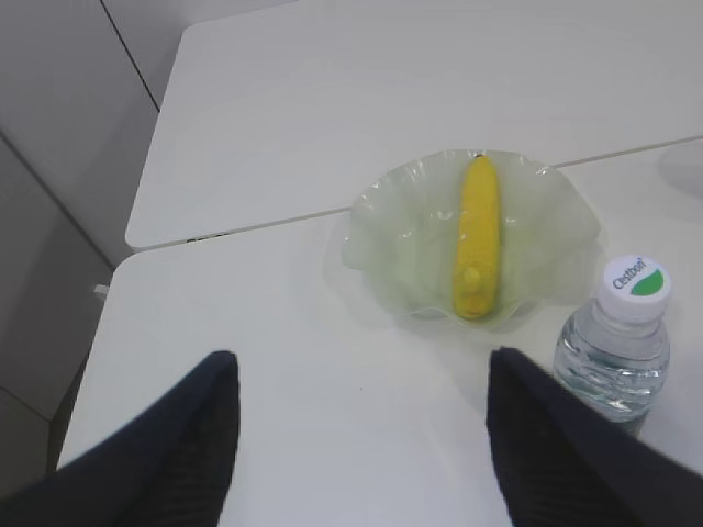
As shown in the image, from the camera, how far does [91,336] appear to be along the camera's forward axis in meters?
1.436

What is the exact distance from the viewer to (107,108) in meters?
1.132

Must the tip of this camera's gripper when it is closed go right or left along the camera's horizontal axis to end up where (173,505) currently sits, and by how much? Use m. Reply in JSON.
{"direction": "left", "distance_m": 0.030}

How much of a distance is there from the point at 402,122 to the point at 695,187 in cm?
33.1

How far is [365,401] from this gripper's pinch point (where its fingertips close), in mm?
330

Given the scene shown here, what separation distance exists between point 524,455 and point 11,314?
132.5 cm

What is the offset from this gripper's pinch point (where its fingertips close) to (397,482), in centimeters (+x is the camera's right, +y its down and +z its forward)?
(3.0, 13.3, 26.8)

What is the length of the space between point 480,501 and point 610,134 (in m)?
0.425

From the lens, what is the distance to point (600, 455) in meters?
0.077

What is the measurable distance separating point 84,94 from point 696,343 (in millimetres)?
1126

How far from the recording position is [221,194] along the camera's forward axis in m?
0.661

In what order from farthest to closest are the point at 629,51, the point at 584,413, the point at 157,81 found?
the point at 157,81, the point at 629,51, the point at 584,413

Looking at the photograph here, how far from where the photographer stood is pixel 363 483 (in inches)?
15.44

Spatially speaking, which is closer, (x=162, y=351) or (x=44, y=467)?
(x=162, y=351)

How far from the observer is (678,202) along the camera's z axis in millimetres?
517

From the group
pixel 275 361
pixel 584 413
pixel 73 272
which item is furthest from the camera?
pixel 73 272

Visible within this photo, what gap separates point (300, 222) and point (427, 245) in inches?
5.85

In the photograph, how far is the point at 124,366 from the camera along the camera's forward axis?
0.509 m

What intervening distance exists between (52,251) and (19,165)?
0.216 metres

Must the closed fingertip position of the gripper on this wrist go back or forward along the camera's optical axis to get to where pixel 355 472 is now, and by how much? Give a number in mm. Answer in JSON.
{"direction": "forward", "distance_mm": 279}

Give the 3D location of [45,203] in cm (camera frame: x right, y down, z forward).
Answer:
(-71.5, -10.0, 127.2)

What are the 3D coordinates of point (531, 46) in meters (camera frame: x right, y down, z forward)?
(0.249, -0.277, 0.755)

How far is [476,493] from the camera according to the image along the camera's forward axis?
373mm

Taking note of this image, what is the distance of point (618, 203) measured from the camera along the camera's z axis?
53.1 centimetres

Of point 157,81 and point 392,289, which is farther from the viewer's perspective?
point 157,81

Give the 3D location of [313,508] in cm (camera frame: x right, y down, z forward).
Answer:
(-2.7, 18.7, 38.7)

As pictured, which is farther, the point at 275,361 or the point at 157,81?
the point at 157,81
